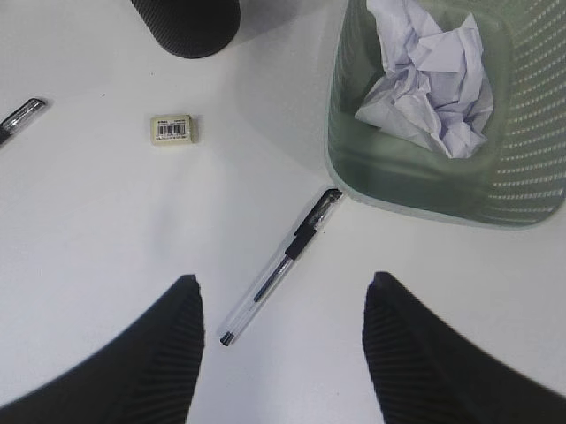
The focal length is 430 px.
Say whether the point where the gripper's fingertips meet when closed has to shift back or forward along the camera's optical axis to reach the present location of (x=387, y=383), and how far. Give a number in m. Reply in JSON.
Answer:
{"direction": "back", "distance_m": 0.022}

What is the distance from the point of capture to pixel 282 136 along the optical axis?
36.3 cm

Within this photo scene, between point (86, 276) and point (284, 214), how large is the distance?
169 mm

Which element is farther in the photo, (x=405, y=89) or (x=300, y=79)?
(x=300, y=79)

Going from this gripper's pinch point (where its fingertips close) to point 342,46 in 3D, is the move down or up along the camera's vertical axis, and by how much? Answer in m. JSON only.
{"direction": "up", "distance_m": 0.129}

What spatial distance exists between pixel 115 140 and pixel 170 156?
49mm

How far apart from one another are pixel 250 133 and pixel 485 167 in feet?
0.632

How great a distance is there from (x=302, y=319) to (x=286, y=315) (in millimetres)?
13

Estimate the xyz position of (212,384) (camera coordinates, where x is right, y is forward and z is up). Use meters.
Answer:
(-0.056, 0.341, -0.148)

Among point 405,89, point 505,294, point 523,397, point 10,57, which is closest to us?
point 523,397

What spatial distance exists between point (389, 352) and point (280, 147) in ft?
0.910

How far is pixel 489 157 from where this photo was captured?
0.351 m

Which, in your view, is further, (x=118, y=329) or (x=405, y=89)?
(x=118, y=329)

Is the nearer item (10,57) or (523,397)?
(523,397)

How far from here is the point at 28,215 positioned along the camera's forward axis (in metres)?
0.365

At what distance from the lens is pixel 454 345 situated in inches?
3.18

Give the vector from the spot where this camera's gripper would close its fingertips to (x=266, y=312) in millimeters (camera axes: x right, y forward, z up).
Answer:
(-13, 226, -68)

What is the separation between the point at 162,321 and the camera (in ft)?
0.294

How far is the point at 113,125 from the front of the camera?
371 millimetres

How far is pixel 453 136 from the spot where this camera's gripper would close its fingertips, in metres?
0.232

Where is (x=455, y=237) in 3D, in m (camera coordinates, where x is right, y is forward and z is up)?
(0.136, 0.349, -0.034)

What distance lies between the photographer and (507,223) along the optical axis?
281 mm

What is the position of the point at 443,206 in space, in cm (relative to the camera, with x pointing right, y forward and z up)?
(12.6, 34.6, -0.9)

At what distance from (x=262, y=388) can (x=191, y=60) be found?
276 mm

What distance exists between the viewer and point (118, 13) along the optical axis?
0.384 m

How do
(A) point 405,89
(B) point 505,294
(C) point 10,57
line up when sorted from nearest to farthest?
(A) point 405,89, (B) point 505,294, (C) point 10,57

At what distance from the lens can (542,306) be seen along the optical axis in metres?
0.340
